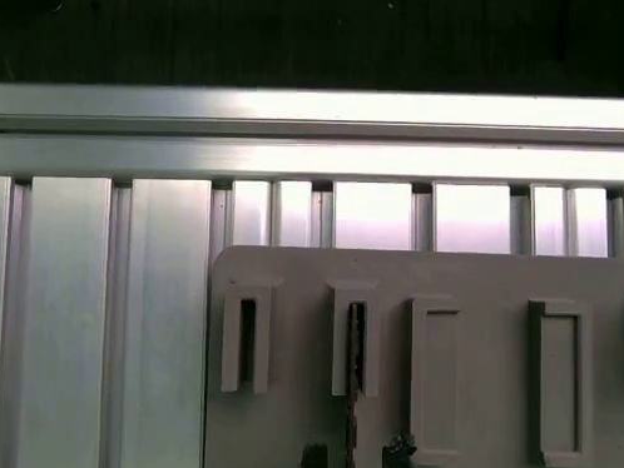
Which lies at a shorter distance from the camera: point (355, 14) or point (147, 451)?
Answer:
point (147, 451)
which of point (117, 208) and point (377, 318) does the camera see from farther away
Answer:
point (117, 208)
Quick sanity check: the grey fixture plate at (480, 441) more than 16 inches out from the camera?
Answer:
no
